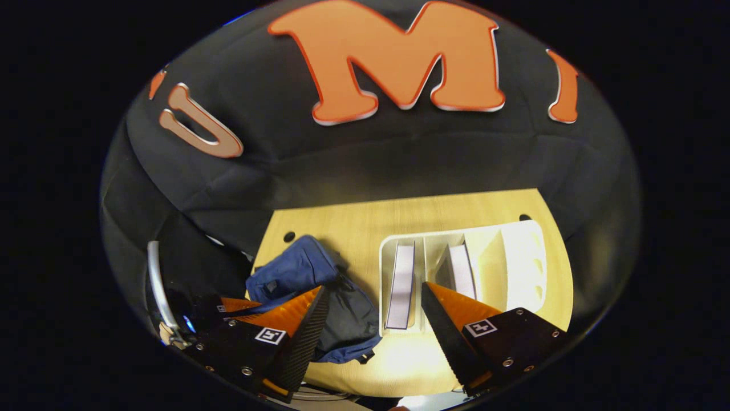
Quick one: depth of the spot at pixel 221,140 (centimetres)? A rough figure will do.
Approximately 29 cm.
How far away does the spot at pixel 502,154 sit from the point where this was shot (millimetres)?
Close to 354 mm.
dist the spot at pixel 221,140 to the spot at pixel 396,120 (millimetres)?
About 385 mm apart.
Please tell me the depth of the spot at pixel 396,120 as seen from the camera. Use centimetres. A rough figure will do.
It's roughly 30 cm from the lens.
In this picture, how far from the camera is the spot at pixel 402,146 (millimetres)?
367 mm, roughly.
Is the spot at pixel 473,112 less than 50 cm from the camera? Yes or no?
Yes
